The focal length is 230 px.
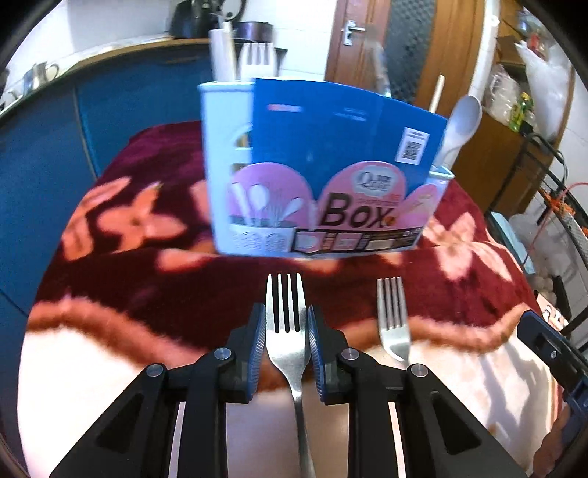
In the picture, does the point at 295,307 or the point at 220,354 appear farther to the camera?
the point at 295,307

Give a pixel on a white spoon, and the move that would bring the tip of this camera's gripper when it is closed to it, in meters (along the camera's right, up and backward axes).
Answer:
[461, 121], offset (0.147, 0.145, 0.004)

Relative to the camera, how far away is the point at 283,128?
10.1cm

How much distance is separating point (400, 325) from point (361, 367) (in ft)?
0.26

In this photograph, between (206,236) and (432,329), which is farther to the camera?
(206,236)

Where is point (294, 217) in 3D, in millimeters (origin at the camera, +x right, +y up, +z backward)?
(3, 21, -139)

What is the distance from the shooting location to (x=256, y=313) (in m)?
0.11

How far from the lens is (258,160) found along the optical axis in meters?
0.11

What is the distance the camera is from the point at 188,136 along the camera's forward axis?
302 mm

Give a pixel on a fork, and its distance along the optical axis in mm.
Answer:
(284, 335), 117 mm

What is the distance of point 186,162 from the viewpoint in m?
0.24

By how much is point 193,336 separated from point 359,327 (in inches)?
4.00

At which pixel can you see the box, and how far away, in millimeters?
(323, 206), 134 millimeters

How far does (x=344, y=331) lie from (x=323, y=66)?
1.46 metres

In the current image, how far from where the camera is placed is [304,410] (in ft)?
0.33

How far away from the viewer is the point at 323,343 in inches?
3.44

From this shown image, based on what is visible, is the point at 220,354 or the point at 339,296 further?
the point at 339,296

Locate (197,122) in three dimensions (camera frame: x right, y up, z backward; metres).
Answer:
(-0.170, 0.239, -0.347)

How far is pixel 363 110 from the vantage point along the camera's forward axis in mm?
95

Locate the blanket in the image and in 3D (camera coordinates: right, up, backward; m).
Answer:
(147, 294), at (-0.095, -0.029, -0.130)
